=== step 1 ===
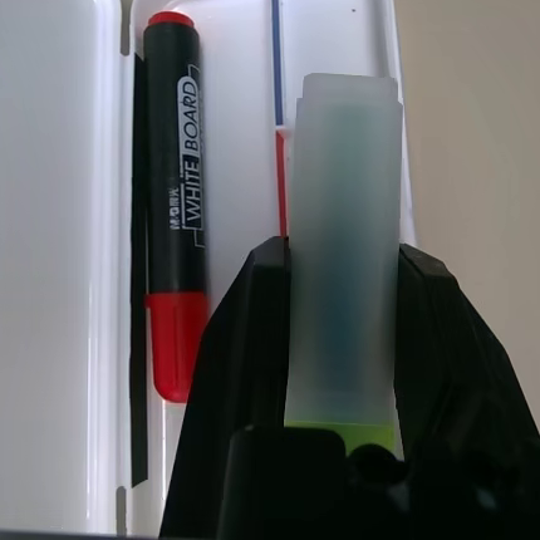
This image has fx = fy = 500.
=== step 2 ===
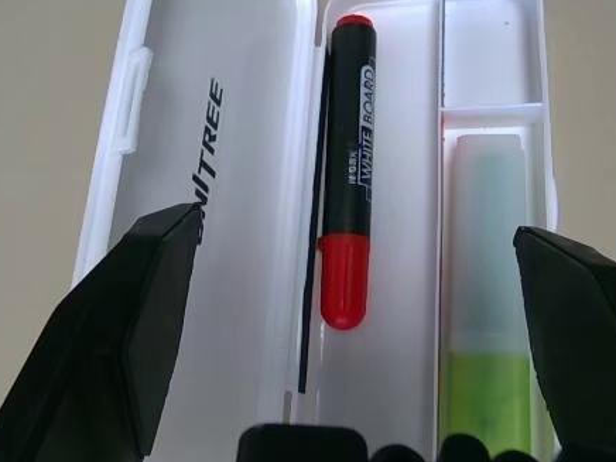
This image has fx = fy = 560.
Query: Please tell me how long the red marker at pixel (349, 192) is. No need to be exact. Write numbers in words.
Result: thirteen centimetres
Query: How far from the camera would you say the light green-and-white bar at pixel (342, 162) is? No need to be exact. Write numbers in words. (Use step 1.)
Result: eleven centimetres
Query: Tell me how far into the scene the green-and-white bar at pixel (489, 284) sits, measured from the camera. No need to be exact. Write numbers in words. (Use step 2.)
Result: nineteen centimetres
